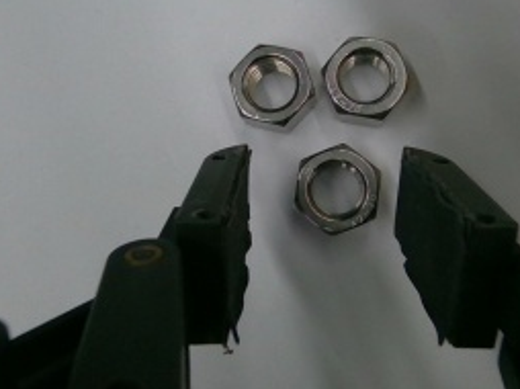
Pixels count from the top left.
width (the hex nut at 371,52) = 2.1 cm.
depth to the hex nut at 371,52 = 12.1 cm.
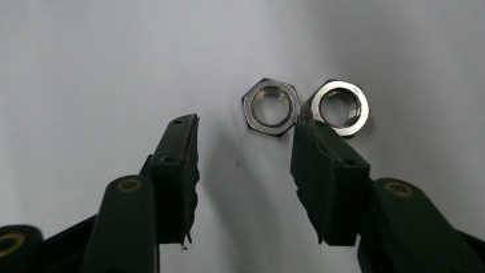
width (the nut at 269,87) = 2.2 cm.
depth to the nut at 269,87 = 11.4 cm.
